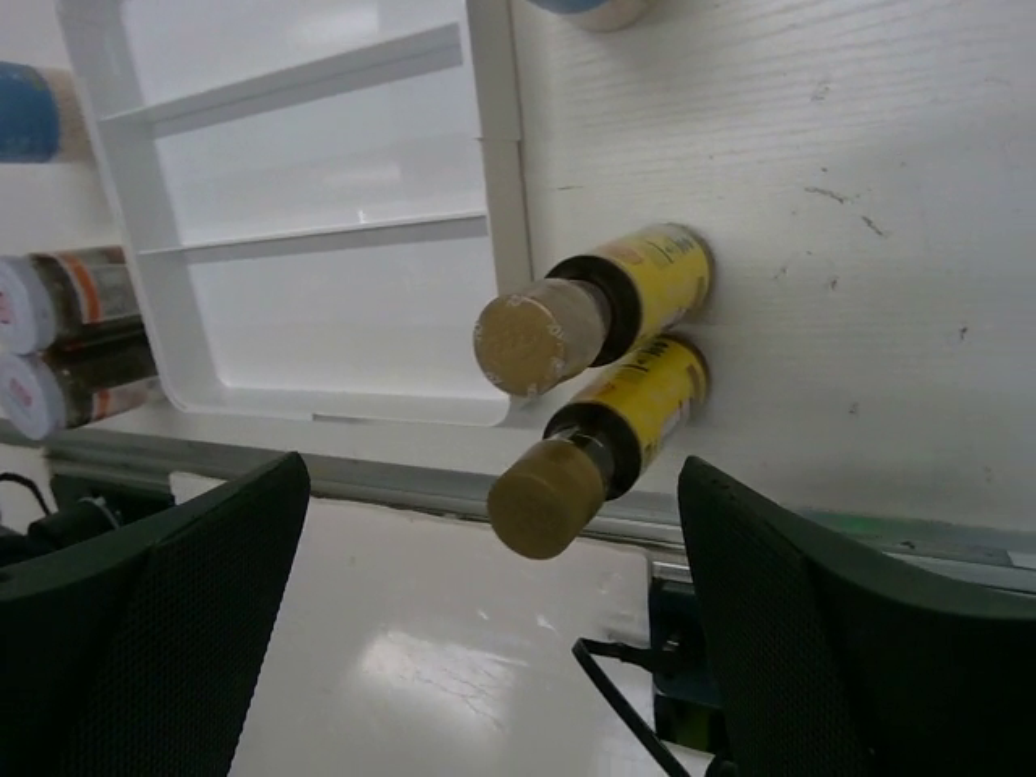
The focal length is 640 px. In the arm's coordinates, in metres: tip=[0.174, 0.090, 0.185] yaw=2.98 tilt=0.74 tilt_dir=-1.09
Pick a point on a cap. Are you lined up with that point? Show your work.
Cap: at (541, 502)
Spot straight below the gripper: (662, 347)
Offset right in the picture ≈ 0.000 m
Offset up in the picture ≈ -0.020 m
Picture right, in the arm's axes = (cos(yaw), sin(yaw)) = (cos(2.98), sin(2.98)) = (-0.987, 0.161)
Picture up, in the arm's axes = (-sin(yaw), cos(yaw)) = (-0.161, -0.987)
Move = offset right × picture right + offset up × picture up = 0.000 × (-0.987, 0.161) + (-0.020) × (-0.161, -0.987) = (0.003, 0.020) m
New position = tip + move = (0.174, 0.090) + (0.003, 0.020) = (0.177, 0.110) m
Length of the move = √(0.003² + 0.020²) = 0.02022 m
Lined up (within 0.02 m)? 0.02022 ≥ 0.02, so no
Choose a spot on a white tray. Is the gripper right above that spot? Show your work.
White tray: at (311, 169)
Spot straight below the gripper: (662, 347)
Offset right in the picture ≈ -0.218 m
Offset up in the picture ≈ 0.072 m
Picture right, in the arm's axes = (cos(yaw), sin(yaw)) = (cos(2.98), sin(2.98)) = (-0.987, 0.161)
Picture up, in the arm's axes = (-sin(yaw), cos(yaw)) = (-0.161, -0.987)
Move = offset right × picture right + offset up × picture up = -0.218 × (-0.987, 0.161) + 0.072 × (-0.161, -0.987) = (0.204, -0.106) m
New position = tip + move = (0.174, 0.090) + (0.204, -0.106) = (0.378, -0.016) m
Length of the move = √(0.204² + (-0.106)²) = 0.230 m
Lined up (within 0.02 m)? 0.230 ≥ 0.02, so no
